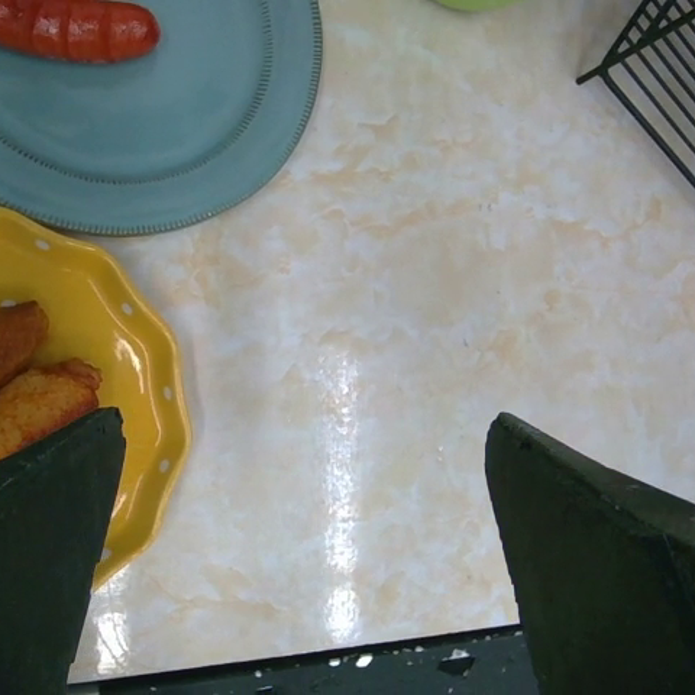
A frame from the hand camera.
Hit the red sausage from its left side, as seen in the image: would it move toward the picture's middle?
A. yes B. no
Answer: A
Between saying the red sausage is on the photo's right and saying it is on the photo's left, which is accurate, the second or the first?
A. the first B. the second
Answer: B
